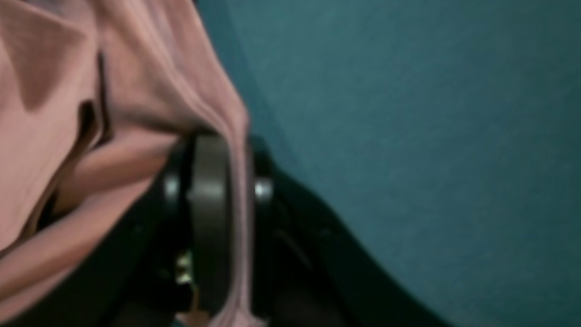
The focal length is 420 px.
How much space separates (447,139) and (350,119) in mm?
28

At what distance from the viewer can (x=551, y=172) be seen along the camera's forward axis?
0.380ft

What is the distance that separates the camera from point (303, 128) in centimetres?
14.0

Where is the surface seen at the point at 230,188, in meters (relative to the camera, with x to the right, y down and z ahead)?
(-0.014, 0.006, 0.094)

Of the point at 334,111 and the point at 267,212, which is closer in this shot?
the point at 267,212

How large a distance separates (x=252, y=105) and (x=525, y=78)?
0.258 feet

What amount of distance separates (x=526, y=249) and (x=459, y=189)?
0.02 m

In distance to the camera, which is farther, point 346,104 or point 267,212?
point 346,104

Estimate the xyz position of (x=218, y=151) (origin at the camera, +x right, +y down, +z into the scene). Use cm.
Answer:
(-1.7, -0.3, 9.6)

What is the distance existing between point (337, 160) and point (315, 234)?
59 mm

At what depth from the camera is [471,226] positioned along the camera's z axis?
0.405 feet

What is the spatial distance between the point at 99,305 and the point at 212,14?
11.7 centimetres

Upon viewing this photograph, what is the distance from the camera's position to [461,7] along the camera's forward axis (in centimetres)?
12.1

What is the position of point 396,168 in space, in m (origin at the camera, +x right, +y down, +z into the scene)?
(0.031, 0.002, 0.130)

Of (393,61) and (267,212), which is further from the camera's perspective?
(393,61)

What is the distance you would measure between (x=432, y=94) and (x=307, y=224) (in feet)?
0.21

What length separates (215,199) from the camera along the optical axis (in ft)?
0.29

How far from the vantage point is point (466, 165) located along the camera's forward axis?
12.3 centimetres

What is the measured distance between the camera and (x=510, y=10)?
0.383 feet

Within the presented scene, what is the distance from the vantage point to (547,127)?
11.6 centimetres

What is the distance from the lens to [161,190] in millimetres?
88
